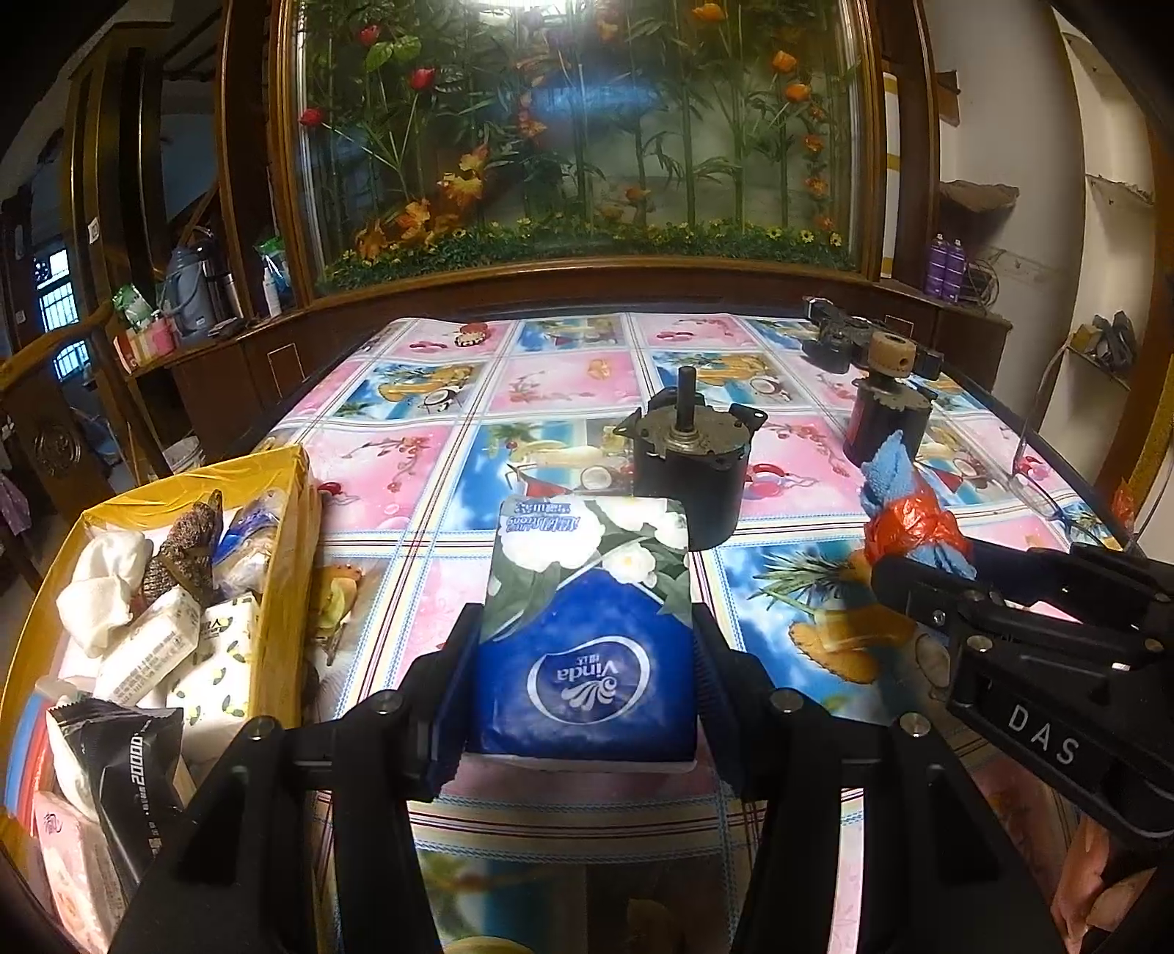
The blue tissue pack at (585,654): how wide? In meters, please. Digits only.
0.050
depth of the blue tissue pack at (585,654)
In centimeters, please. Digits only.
9.8
